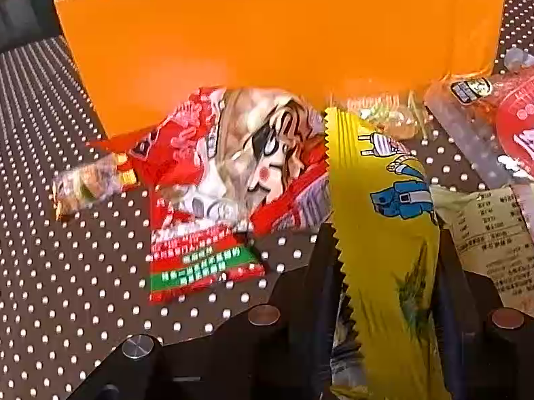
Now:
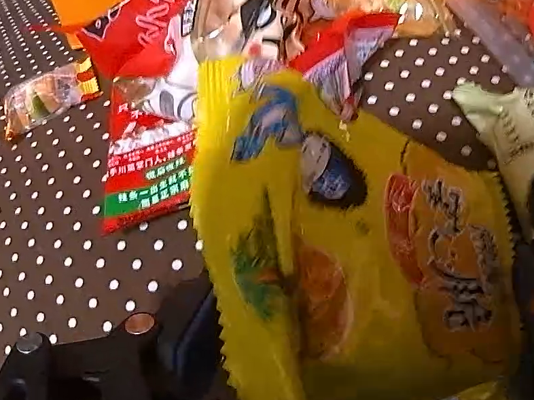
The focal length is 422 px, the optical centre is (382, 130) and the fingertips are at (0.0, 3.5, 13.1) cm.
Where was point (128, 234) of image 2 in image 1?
[170, 304]
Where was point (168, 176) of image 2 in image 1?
[200, 261]
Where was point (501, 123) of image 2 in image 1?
[458, 221]
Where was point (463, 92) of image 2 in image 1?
[433, 191]
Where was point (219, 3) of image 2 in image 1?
[236, 124]
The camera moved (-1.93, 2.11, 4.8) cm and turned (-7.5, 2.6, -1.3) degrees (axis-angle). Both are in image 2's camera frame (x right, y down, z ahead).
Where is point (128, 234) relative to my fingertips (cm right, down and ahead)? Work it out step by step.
In image 1: (170, 304)
Lens distortion: too large to triangulate
Depth ≈ 14.1 cm
Right of the camera ≈ -10.0 cm
Down from the camera ≈ 4.1 cm
Offset = (right, down, depth) - fingertips = (-10.0, 4.1, 14.1) - (0.0, 3.5, 13.1) = (-10.0, 0.6, 1.0) cm
Between the fingers? no
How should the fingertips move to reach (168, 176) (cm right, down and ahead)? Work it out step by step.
In image 1: (200, 261)
Lens distortion: too large to triangulate
Depth ≈ 15.3 cm
Right of the camera ≈ -8.6 cm
Down from the camera ≈ 1.9 cm
Offset = (right, down, depth) - fingertips = (-8.6, 1.9, 15.3) - (0.0, 3.5, 13.1) = (-8.6, -1.6, 2.2) cm
Between the fingers? no
